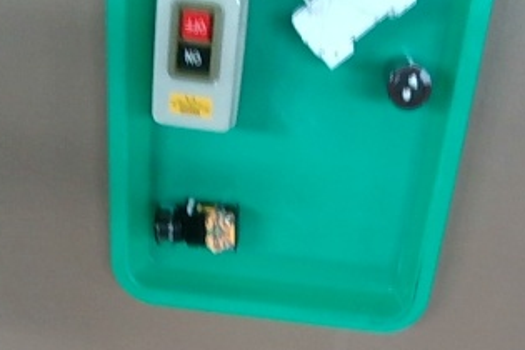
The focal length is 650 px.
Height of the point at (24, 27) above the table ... 0.0 cm
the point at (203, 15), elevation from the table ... 5.0 cm
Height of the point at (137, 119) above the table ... 2.1 cm
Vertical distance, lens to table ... 50.0 cm
